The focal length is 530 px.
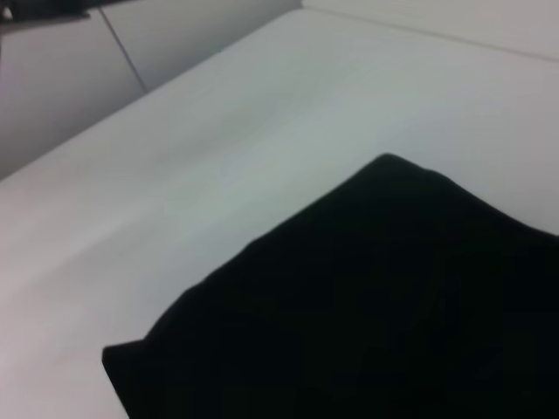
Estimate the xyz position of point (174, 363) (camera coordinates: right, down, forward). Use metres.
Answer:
(-0.062, 0.086, 0.300)

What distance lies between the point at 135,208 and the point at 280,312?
19.6 cm

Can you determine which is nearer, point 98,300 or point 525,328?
point 525,328

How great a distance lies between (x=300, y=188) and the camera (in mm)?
388

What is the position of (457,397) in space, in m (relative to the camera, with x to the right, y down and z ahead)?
(0.076, 0.082, 0.235)

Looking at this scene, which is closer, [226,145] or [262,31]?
[226,145]

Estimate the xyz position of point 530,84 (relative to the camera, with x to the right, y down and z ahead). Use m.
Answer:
(0.180, -0.093, 0.391)

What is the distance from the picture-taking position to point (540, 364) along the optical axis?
0.765 ft

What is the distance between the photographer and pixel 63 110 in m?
0.668

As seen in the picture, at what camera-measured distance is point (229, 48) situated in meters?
0.653

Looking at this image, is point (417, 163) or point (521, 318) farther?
point (417, 163)

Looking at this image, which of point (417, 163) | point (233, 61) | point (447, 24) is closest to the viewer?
point (417, 163)

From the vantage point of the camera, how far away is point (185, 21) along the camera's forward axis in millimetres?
687

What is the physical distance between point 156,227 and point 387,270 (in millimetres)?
195

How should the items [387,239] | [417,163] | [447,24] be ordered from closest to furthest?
[387,239]
[417,163]
[447,24]

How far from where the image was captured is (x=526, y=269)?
0.888 ft

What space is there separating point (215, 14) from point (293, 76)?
0.228 meters

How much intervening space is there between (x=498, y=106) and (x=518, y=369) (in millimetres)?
213

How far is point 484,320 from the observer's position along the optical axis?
0.845 feet

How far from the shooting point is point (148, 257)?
0.385m

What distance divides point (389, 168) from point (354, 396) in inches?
6.62

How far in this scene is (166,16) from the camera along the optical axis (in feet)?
2.208

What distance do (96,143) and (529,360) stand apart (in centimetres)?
47.5
